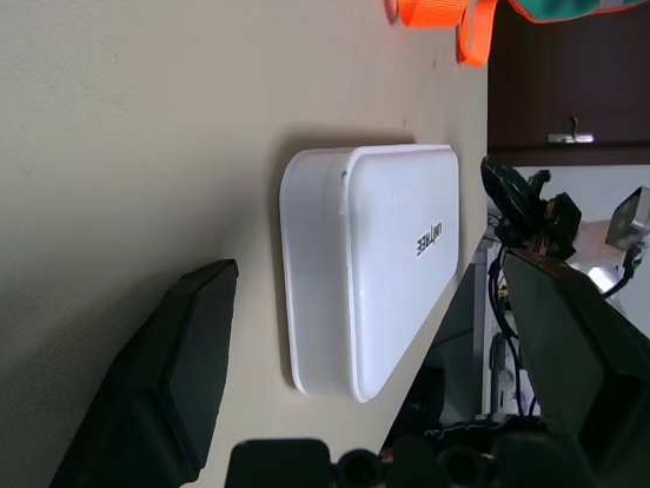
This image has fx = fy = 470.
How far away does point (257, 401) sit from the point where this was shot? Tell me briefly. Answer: Along the camera's viewing axis, point (257, 401) is 6.1 inches out.
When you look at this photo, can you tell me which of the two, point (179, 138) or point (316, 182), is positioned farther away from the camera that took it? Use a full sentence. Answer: Between point (179, 138) and point (316, 182), the more distant from the lens is point (316, 182).
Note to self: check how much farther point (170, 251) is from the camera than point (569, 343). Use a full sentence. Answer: Compared with point (569, 343), point (170, 251) is farther from the lens by 1.2 inches.
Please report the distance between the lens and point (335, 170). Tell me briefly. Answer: Point (335, 170) is at a depth of 5.8 inches.
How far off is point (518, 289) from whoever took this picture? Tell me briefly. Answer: By my estimate, point (518, 289) is 4.4 inches from the camera.
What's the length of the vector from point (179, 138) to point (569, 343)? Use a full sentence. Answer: Measured point to point, point (179, 138) and point (569, 343) are 3.9 inches apart.
